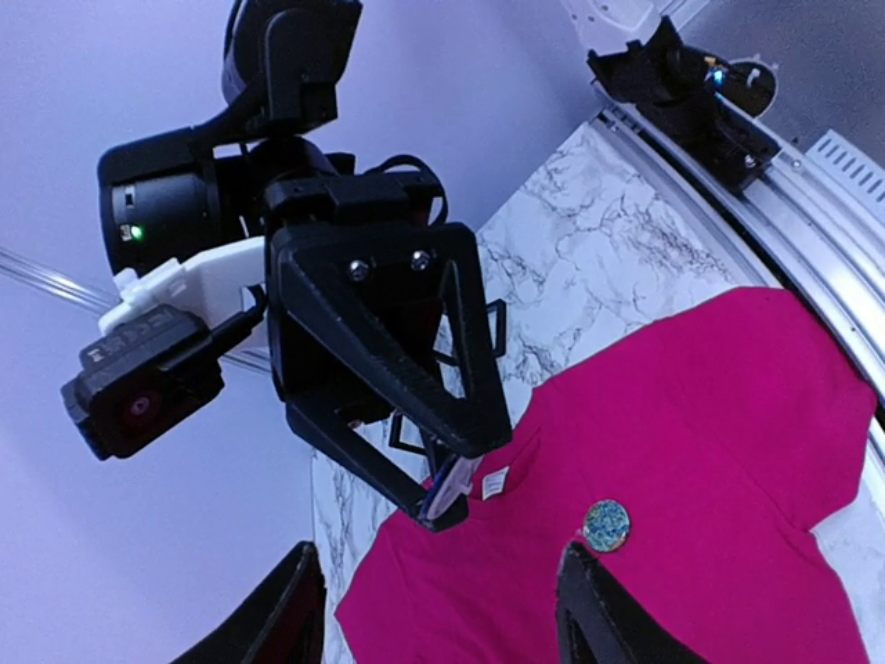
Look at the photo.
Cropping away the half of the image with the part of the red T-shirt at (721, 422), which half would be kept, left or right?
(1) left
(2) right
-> (1)
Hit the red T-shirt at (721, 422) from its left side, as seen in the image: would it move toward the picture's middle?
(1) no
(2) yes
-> (1)
